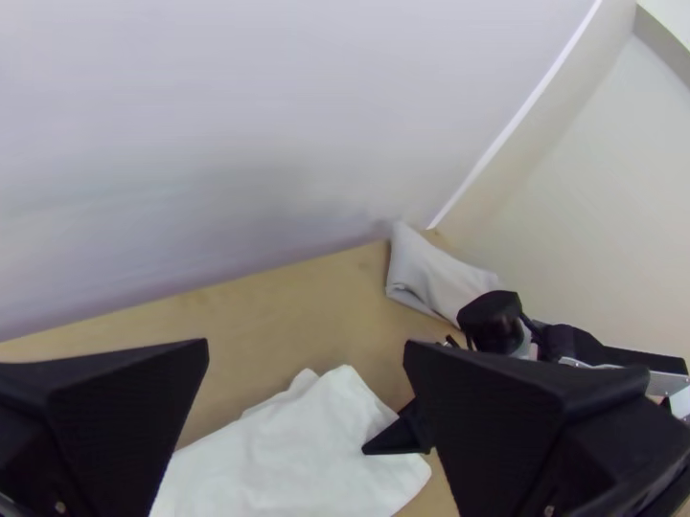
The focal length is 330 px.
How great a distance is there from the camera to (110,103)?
0.225m

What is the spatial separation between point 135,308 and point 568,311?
1684mm

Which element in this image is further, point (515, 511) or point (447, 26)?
point (447, 26)

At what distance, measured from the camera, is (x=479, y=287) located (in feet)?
2.214

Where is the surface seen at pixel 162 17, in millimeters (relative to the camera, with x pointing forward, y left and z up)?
(193, 146, 209)

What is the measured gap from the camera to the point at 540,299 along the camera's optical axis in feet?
4.826

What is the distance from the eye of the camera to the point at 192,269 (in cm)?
50.6

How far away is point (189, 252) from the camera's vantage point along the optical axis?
1.539 feet

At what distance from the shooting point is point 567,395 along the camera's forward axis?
46mm

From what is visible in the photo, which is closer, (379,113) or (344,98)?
(344,98)

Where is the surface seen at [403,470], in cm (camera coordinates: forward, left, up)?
(36.2, -8.5, -27.3)

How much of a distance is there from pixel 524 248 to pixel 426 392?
170.2 cm

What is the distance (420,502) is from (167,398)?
0.439m

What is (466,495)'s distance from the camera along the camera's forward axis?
0.217 ft

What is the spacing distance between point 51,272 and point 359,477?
1.578ft

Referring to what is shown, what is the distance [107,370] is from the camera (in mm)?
50

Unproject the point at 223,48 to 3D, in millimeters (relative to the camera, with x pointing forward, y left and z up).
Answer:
(257, 110, 206)

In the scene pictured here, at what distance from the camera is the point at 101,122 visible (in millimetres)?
232

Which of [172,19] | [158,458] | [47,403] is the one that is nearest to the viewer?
[47,403]

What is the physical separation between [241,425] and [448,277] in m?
0.457

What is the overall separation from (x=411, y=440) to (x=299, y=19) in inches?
17.96

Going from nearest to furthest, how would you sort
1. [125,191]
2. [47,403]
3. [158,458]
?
[47,403], [158,458], [125,191]

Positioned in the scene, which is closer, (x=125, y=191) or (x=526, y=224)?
(x=125, y=191)
